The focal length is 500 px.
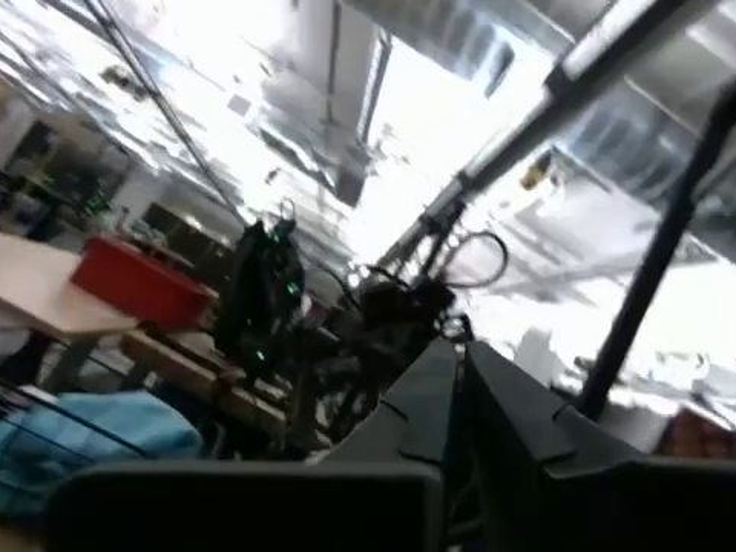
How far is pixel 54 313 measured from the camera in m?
1.445

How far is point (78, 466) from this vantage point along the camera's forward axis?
0.510m

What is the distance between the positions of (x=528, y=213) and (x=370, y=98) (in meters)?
1.695

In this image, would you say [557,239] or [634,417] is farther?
[557,239]

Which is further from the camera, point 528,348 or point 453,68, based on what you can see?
point 528,348

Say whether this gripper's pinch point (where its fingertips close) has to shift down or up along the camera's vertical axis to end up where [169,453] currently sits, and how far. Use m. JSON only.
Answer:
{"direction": "down", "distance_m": 0.176}

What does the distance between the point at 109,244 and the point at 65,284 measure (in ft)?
0.752

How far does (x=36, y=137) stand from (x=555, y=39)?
5083mm

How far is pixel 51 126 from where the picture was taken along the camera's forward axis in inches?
207.04

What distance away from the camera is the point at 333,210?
547.7cm

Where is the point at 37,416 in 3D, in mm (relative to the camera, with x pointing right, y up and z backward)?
(-328, -141, -527)

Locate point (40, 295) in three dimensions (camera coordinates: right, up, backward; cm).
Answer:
(-97.1, -5.8, -157.7)

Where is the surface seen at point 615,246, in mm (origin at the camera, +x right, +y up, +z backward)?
(2027, 246, -3872)

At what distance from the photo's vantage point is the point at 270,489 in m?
0.035

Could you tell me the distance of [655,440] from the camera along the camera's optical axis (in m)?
2.688

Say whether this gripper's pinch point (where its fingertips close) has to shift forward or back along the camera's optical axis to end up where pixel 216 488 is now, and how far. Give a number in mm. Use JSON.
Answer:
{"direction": "back", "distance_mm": 72}

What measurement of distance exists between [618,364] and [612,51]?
1.156 meters

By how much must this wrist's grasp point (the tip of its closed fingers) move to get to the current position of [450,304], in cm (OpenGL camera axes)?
(8.5, -1.7, -52.5)

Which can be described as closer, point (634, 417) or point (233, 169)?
point (634, 417)

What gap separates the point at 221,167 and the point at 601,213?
3893 millimetres

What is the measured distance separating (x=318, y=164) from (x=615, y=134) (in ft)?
11.393

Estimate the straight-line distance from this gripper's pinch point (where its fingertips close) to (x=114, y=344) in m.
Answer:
1.793

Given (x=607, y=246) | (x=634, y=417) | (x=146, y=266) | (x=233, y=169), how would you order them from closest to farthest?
(x=146, y=266) → (x=634, y=417) → (x=607, y=246) → (x=233, y=169)

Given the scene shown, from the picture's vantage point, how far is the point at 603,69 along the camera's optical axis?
61.12 inches

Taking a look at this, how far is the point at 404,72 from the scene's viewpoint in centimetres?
341.0

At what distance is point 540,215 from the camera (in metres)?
4.206

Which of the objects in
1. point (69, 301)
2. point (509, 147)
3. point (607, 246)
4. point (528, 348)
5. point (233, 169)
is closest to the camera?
point (69, 301)
